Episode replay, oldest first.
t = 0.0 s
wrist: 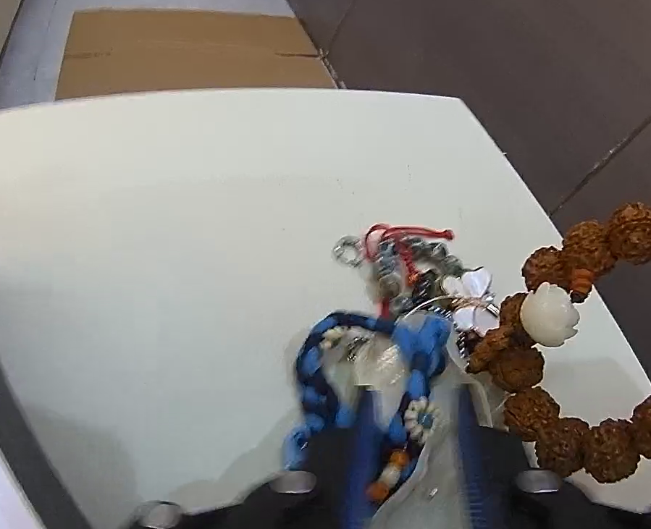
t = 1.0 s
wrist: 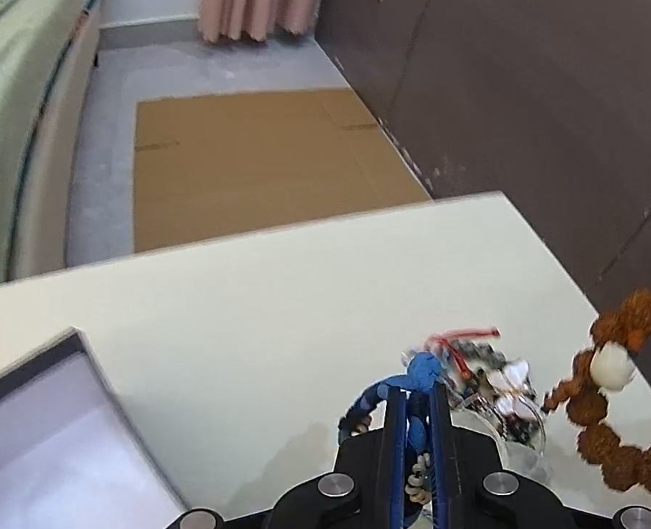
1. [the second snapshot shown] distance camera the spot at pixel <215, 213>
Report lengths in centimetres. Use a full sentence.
The spot at pixel <215, 213> has a depth from the camera of 93.4 cm.
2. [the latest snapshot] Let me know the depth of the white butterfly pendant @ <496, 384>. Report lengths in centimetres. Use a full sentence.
The camera depth at the white butterfly pendant @ <496, 384> is 22.6 cm.
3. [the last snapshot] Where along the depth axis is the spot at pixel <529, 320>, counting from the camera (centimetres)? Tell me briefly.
The spot at pixel <529, 320> sits 27.1 cm from the camera.
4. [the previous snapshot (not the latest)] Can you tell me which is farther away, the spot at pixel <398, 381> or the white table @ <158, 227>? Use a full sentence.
Of the spot at pixel <398, 381> and the white table @ <158, 227>, the one farther from the camera is the white table @ <158, 227>.
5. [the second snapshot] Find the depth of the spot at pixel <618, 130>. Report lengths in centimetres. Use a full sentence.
Relative to the camera, the spot at pixel <618, 130> sits at a depth of 55.7 cm.
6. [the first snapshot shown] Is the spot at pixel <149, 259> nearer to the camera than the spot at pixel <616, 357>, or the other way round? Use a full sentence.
Of the spot at pixel <149, 259> and the spot at pixel <616, 357>, the one nearer the lens is the spot at pixel <149, 259>.
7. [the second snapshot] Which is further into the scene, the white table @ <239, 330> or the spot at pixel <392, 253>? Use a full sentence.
Between the white table @ <239, 330> and the spot at pixel <392, 253>, the greater distance from the camera belongs to the spot at pixel <392, 253>.
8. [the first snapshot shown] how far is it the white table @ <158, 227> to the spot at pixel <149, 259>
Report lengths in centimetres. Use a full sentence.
From the white table @ <158, 227> to the spot at pixel <149, 259> it is 1.6 cm.
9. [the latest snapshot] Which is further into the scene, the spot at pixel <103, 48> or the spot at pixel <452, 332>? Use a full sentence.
Ranking the spot at pixel <103, 48> and the spot at pixel <452, 332> by depth, the farther comes out as the spot at pixel <103, 48>.
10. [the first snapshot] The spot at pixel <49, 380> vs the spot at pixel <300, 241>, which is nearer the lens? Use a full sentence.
Measured from the camera, the closer of the spot at pixel <49, 380> and the spot at pixel <300, 241> is the spot at pixel <49, 380>.
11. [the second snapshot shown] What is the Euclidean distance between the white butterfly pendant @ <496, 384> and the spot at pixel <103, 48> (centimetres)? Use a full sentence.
The white butterfly pendant @ <496, 384> and the spot at pixel <103, 48> are 172.7 cm apart.
